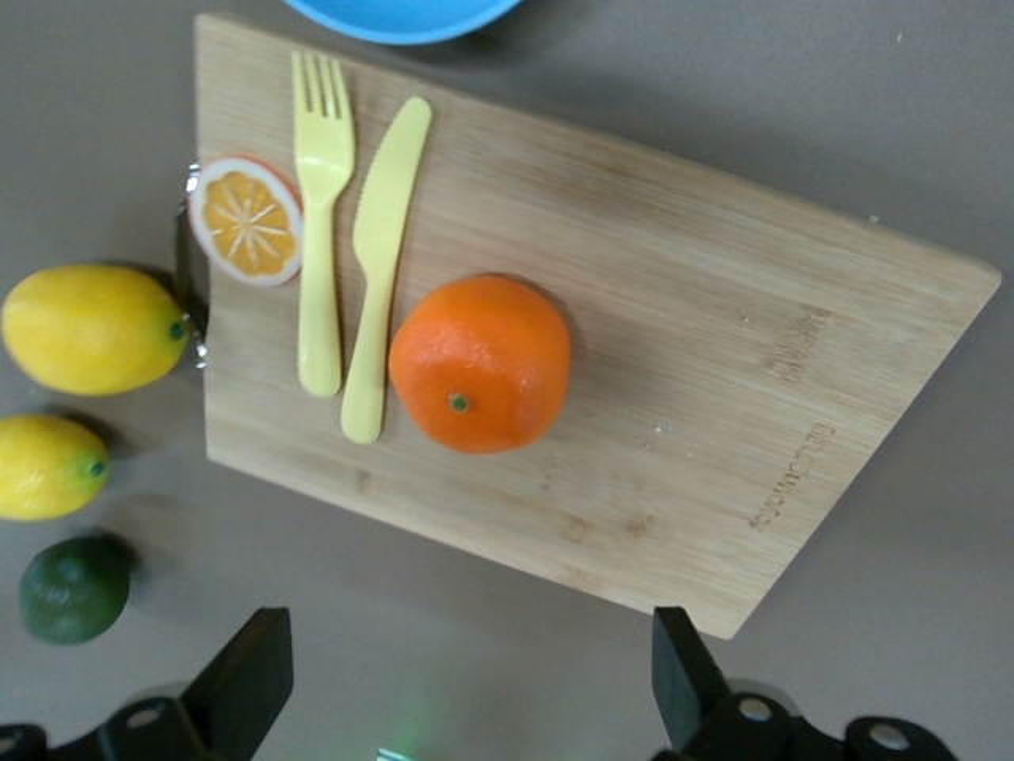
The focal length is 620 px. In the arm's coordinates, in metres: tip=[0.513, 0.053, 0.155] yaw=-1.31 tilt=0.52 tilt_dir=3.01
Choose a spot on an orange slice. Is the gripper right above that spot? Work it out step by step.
Orange slice: pixel (241, 205)
Going straight down, the gripper lands at: (538, 409)
Offset right in the image ≈ -0.145 m
Offset up in the image ≈ 0.063 m
Image right, in the arm's axes = (cos(yaw), sin(yaw)) = (cos(-1.31), sin(-1.31)) = (0.258, -0.966)
Image up, in the arm's axes = (-sin(yaw), cos(yaw)) = (0.966, 0.258)
Move = offset right × image right + offset up × image up = -0.145 × (0.258, -0.966) + 0.063 × (0.966, 0.258) = (0.023, 0.156) m
Goal = tip + move = (0.513, 0.053) + (0.023, 0.156) = (0.536, 0.209) m
Distance to move = √(0.023² + 0.156²) = 0.158 m
Lined up (within 0.02 m)? 0.158 ≥ 0.02, so no
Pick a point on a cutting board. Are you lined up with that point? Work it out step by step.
Cutting board: pixel (758, 332)
Going straight down, the gripper lands at: (538, 409)
Offset right in the image ≈ 0.087 m
Offset up in the image ≈ 0.018 m
Image right, in the arm's axes = (cos(yaw), sin(yaw)) = (cos(-1.31), sin(-1.31)) = (0.258, -0.966)
Image up, in the arm's axes = (-sin(yaw), cos(yaw)) = (0.966, 0.258)
Move = offset right × image right + offset up × image up = 0.087 × (0.258, -0.966) + 0.018 × (0.966, 0.258) = (0.040, -0.079) m
Goal = tip + move = (0.513, 0.053) + (0.040, -0.079) = (0.553, -0.026) m
Distance to move = √(0.040² + (-0.079)²) = 0.089 m
Lined up (within 0.02 m)? 0.089 ≥ 0.02, so no
